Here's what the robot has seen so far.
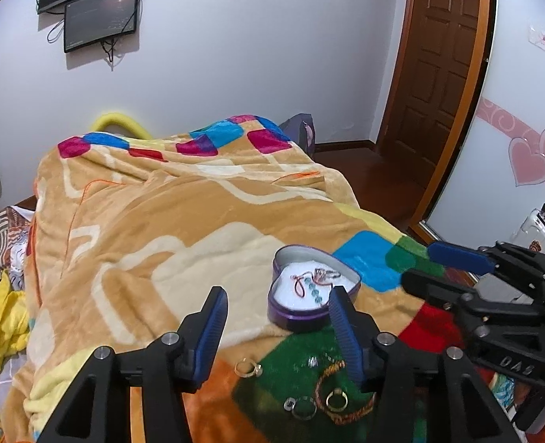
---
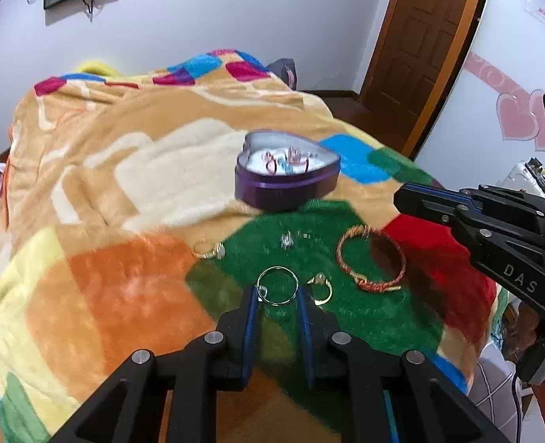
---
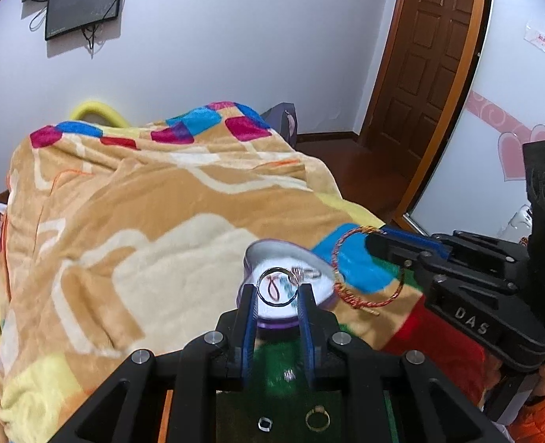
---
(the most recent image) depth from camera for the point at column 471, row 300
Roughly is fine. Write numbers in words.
eight centimetres
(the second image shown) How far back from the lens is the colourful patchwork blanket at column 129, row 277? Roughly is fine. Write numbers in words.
fourteen centimetres
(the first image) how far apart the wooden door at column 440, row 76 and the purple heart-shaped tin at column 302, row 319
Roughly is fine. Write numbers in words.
one hundred ninety-eight centimetres
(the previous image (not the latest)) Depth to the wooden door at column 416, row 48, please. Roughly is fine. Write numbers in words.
one hundred twenty-four centimetres
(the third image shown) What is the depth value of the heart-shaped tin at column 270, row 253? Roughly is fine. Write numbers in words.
twenty-five centimetres
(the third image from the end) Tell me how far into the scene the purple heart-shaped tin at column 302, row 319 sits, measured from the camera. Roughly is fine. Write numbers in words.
twenty-one centimetres
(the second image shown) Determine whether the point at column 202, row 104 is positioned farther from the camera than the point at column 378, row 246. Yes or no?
yes
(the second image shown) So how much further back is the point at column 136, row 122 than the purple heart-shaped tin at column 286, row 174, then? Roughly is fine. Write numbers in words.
seven centimetres
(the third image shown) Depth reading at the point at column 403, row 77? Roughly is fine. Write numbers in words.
one hundred forty-six centimetres
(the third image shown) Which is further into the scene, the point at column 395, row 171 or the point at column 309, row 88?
the point at column 395, row 171
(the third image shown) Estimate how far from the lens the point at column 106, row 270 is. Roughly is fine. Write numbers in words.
twenty-two centimetres
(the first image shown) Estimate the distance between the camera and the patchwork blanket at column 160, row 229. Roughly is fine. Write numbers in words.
thirty-one centimetres
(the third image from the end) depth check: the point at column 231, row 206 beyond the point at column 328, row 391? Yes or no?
yes
